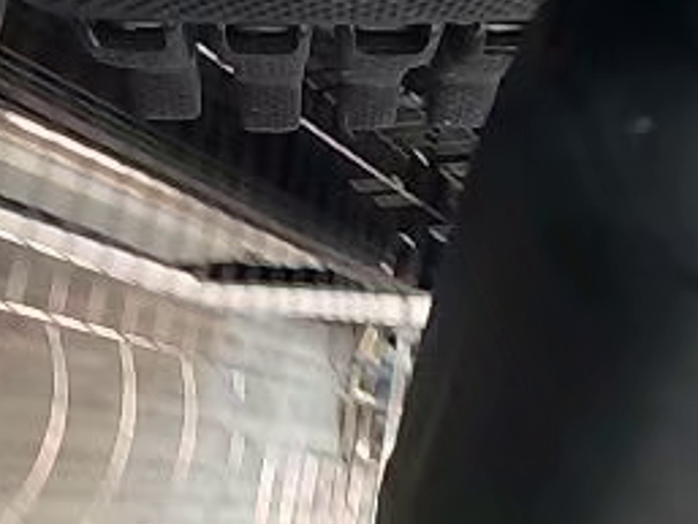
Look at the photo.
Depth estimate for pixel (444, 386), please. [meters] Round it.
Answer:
0.07 meters
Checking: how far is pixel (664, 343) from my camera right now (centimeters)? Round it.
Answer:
5 centimeters
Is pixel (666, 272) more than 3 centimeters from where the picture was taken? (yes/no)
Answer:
yes
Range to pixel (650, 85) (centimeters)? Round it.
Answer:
5 centimeters
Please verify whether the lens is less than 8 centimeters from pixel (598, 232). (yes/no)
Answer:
yes
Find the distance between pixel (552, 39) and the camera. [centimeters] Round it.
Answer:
5 centimeters
